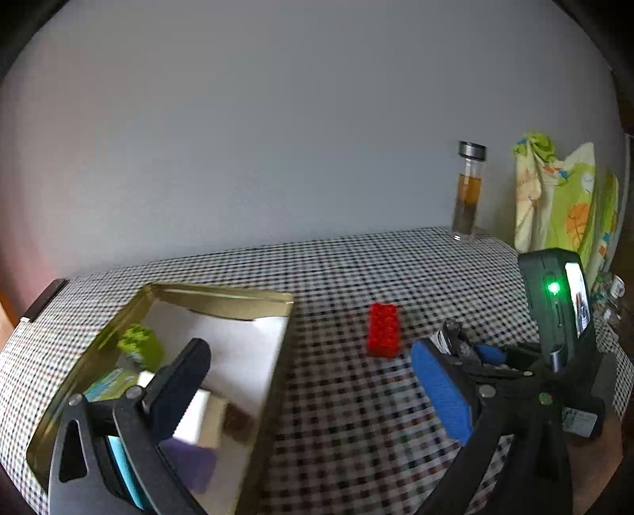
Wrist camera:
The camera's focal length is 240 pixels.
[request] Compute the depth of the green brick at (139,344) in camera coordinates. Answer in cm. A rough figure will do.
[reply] 18
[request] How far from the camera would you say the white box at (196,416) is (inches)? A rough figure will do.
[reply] 5
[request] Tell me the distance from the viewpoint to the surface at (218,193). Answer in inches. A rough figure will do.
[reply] 16
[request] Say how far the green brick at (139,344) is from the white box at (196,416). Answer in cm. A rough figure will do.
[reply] 11
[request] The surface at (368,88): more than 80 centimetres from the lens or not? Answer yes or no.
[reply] No.
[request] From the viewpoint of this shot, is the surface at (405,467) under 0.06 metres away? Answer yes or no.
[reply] No.
